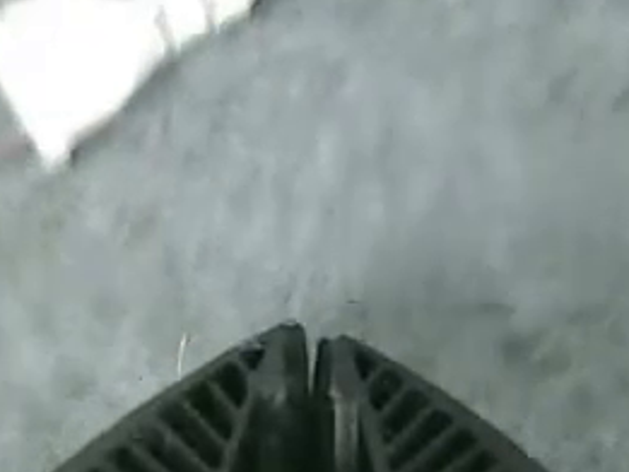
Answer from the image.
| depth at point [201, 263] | 16.3 cm. |
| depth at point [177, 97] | 16.5 cm. |
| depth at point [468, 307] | 16.8 cm. |
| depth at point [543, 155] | 17.3 cm. |
